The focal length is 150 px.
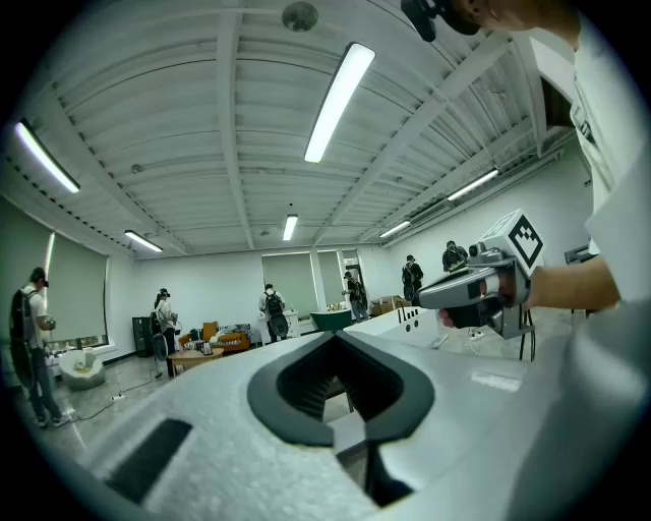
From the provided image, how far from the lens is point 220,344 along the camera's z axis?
2.835m

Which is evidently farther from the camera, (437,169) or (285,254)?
(285,254)

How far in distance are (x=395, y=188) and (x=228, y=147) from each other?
2.915m

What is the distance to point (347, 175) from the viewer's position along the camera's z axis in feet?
7.572

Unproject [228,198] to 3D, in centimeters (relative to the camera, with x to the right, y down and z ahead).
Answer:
(-169.2, -100.0, 221.5)

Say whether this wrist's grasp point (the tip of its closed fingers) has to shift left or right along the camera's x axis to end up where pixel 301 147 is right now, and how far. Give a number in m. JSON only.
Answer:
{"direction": "left", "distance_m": 0.345}

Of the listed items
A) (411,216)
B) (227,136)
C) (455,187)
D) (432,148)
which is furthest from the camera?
(411,216)

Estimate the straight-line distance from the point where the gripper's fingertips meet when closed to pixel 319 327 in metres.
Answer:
4.357

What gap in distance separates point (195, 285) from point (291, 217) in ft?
11.554

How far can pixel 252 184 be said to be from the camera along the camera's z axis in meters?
2.075

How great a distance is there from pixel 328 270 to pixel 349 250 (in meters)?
0.993

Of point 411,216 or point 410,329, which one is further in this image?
point 411,216

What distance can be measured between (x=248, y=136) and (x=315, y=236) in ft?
11.537

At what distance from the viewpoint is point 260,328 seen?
3.447 meters

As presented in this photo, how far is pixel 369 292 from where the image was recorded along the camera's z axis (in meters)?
5.077

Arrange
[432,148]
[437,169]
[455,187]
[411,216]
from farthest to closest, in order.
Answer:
[411,216] > [455,187] > [437,169] > [432,148]

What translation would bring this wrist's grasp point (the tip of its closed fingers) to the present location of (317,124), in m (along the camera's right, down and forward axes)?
(-0.109, -1.247, 1.001)

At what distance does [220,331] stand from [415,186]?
566.8cm

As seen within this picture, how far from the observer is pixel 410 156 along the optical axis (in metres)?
1.962

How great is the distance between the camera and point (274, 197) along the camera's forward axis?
8.307ft

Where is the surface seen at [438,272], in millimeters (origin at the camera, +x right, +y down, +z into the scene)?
(3413, 432, 4179)

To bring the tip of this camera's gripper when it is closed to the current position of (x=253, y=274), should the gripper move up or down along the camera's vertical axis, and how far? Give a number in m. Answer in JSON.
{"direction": "down", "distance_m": 0.419}

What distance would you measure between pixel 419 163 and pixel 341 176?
1.368m

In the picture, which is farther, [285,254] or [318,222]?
[285,254]

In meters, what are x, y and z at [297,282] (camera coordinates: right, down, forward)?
(-0.991, 0.754, 4.713)

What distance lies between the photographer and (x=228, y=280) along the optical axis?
3919 millimetres

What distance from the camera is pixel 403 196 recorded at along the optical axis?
319.5 centimetres
